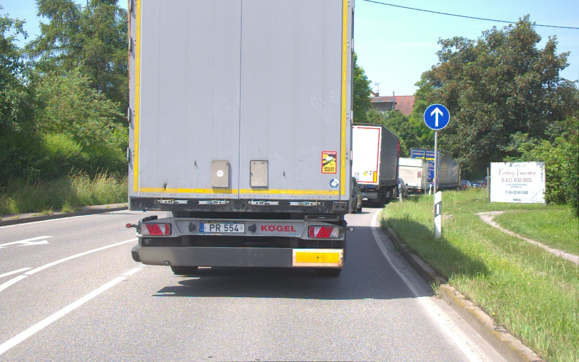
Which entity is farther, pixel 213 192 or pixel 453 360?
pixel 213 192

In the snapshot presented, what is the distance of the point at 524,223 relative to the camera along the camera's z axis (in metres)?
31.5

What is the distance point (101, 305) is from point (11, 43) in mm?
21082

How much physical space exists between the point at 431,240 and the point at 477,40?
39.8 meters

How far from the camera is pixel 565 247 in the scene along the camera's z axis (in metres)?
24.5

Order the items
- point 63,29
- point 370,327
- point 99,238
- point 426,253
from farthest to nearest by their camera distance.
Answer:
point 63,29 → point 99,238 → point 426,253 → point 370,327

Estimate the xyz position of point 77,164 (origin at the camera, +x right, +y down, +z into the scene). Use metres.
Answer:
(-7.53, -0.47, 37.14)

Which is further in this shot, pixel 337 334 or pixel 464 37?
pixel 464 37

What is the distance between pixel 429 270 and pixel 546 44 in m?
37.9

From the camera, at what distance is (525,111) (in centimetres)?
5023

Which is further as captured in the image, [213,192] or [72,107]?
[72,107]

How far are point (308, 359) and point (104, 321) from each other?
2.56 meters

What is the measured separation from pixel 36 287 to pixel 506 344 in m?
6.65

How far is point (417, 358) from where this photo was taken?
328 inches

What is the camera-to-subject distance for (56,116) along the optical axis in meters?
35.8

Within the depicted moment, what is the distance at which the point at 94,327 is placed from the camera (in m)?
9.78

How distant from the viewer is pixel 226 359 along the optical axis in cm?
817

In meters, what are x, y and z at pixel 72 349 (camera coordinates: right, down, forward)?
(-1.80, 1.43, 8.65)

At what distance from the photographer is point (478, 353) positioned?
28.0 ft

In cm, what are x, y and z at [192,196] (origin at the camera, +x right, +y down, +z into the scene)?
(-106, 21, 1160)

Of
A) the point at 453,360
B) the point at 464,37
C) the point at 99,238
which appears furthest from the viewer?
the point at 464,37

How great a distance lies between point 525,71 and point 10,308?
137 feet

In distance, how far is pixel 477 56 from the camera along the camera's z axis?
57451mm
